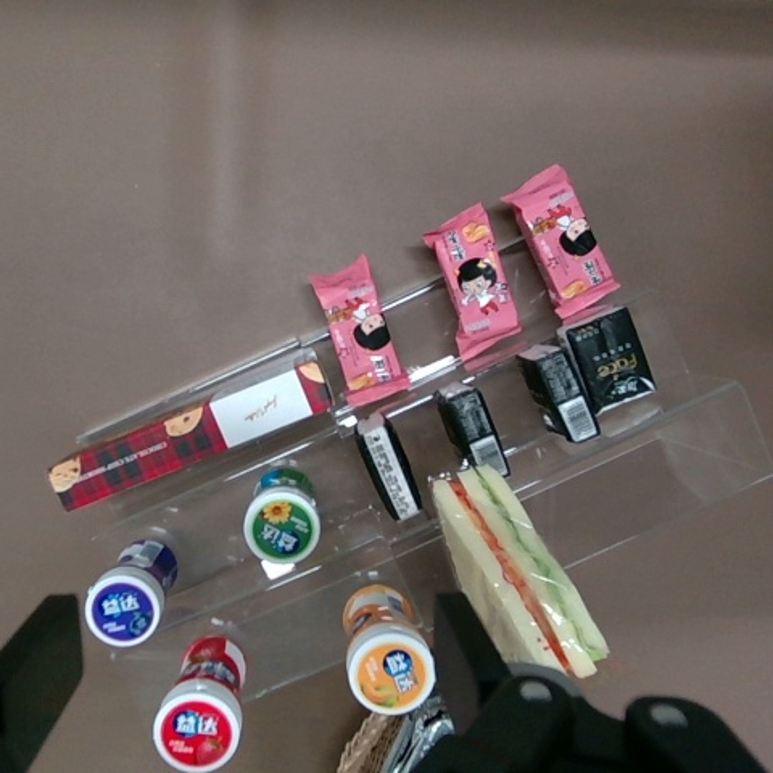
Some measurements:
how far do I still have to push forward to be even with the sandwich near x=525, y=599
Looks like 223 mm.

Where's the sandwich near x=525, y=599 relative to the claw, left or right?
It's right for the sandwich near x=525, y=599.

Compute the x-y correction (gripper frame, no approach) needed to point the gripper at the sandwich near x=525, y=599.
Move the gripper 150 mm to the right and 110 mm down.

